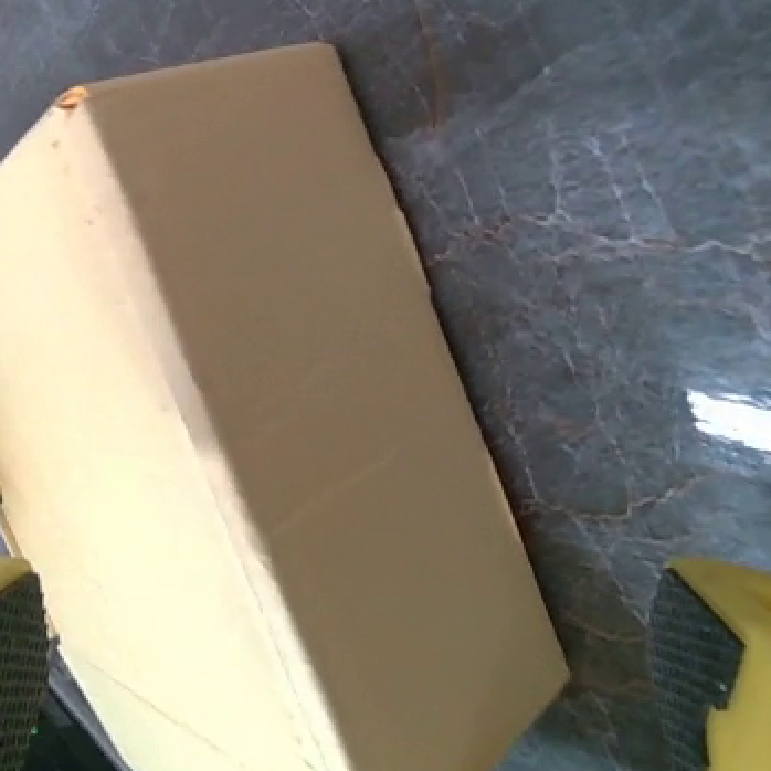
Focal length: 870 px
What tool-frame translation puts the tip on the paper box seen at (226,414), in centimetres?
Left by 1.4 centimeters, up by 1.1 centimeters, forward by 1.8 centimeters.
